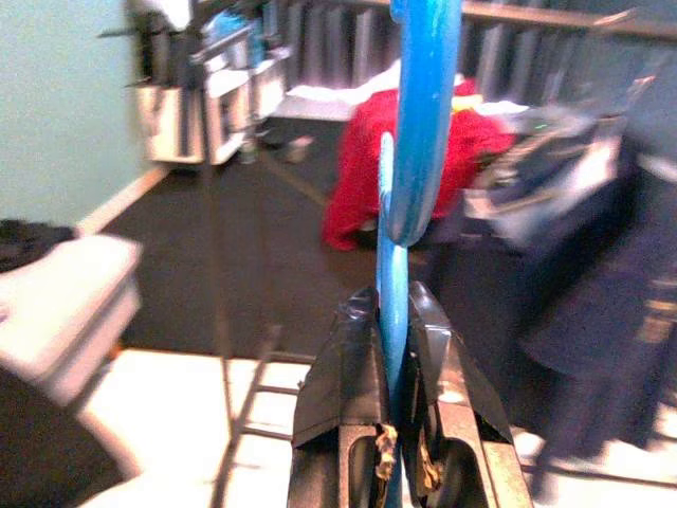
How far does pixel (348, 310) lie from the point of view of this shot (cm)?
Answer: 8.6 centimeters
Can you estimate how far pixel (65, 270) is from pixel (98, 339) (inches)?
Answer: 6.6 inches
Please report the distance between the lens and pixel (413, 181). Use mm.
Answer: 67 millimeters
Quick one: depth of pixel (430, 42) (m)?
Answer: 0.060 meters
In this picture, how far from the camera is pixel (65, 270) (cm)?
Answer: 86.2 centimeters
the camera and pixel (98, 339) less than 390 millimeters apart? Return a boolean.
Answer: False
